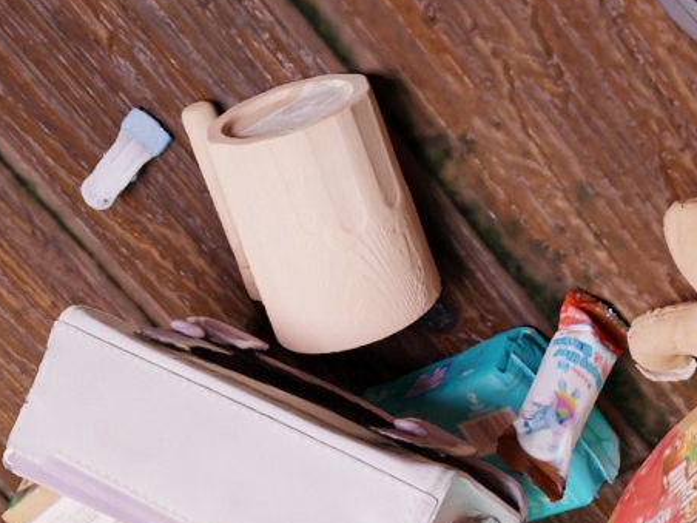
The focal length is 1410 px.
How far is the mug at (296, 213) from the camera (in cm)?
66.7
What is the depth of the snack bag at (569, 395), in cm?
66.7
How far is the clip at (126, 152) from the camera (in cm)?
71.0
